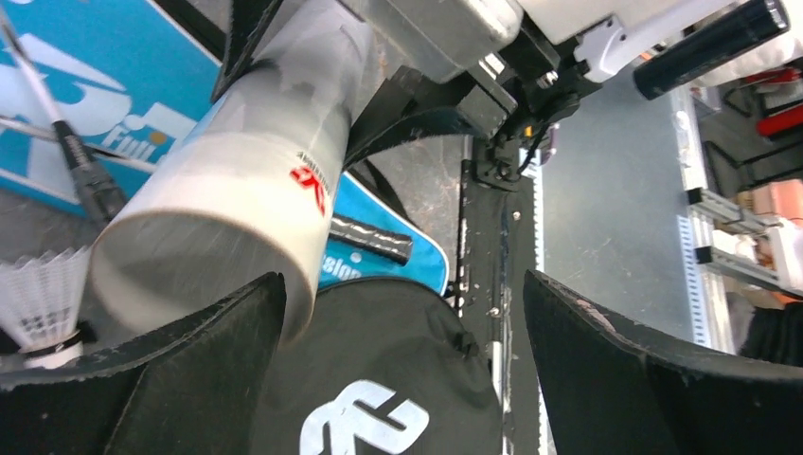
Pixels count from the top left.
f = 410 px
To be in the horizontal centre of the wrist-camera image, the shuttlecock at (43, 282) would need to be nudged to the right.
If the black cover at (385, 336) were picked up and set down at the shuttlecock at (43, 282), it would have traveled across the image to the left.
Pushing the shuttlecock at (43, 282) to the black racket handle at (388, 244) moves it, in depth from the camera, farther
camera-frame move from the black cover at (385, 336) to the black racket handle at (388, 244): 1 mm to the right, 79 mm up and 24 mm forward
